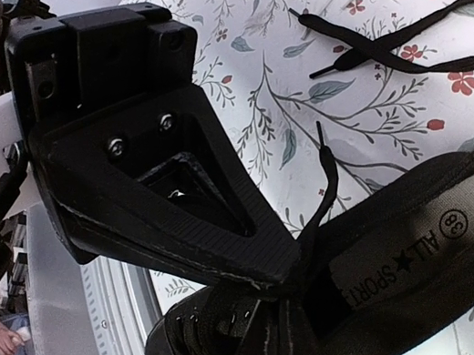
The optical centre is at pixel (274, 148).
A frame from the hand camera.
Output the position of the printed insole minus the position of the fingertips, along camera axes x right, y down, z forward, in centimeters.
(5.5, -0.5, 3.2)
